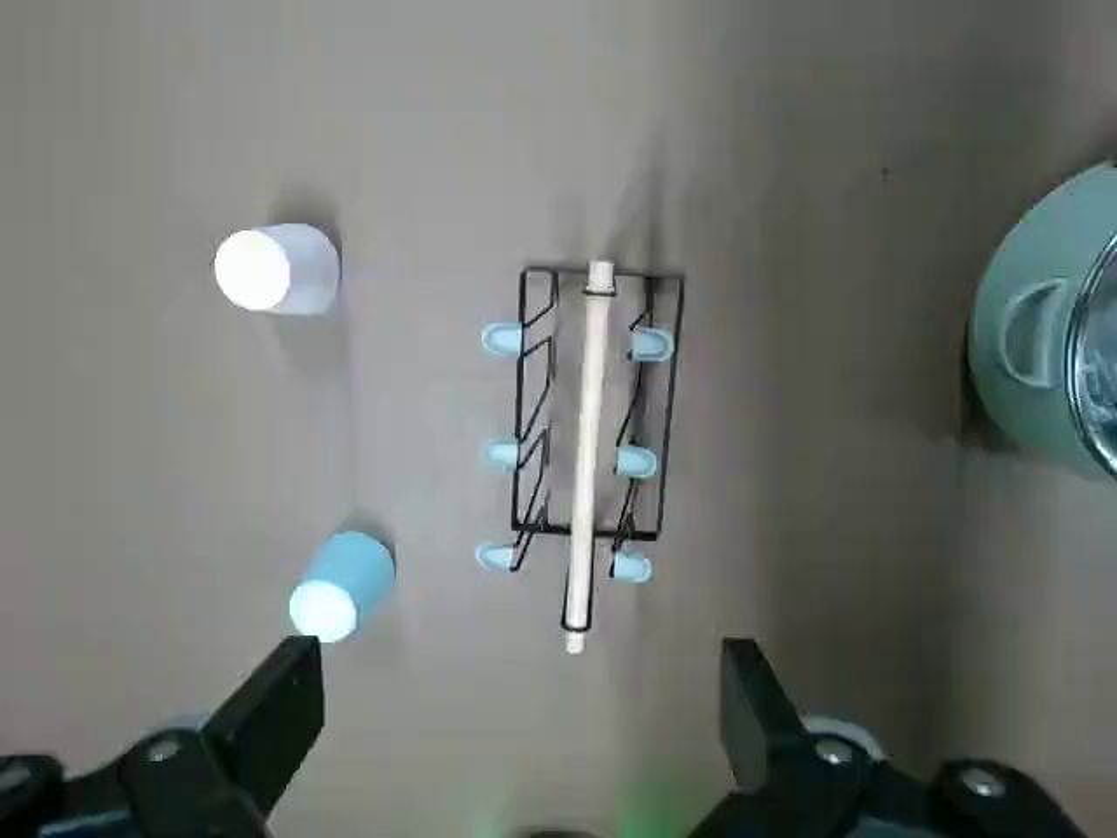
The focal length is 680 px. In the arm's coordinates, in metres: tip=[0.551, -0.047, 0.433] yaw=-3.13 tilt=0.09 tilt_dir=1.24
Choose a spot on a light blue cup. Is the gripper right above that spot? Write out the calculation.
Light blue cup: at (351, 576)
Where the gripper would land: (575, 383)
Error right in the picture ≈ -0.186 m
Error up in the picture ≈ -0.154 m
Picture right, in the arm's axes = (cos(yaw), sin(yaw)) = (cos(-3.13), sin(-3.13)) = (-1.000, -0.012)
Picture up, in the arm's axes = (-sin(yaw), cos(yaw)) = (0.012, -1.000)
Move = error right × picture right + error up × picture up = -0.186 × (-1.000, -0.012) + (-0.154) × (0.012, -1.000) = (0.184, 0.156) m
New position = tip + move = (0.551, -0.047) + (0.184, 0.156) = (0.735, 0.109) m
Distance to move = √(0.184² + 0.156²) = 0.241 m
Lined up (within 0.02 m)? 0.241 ≥ 0.02, so no
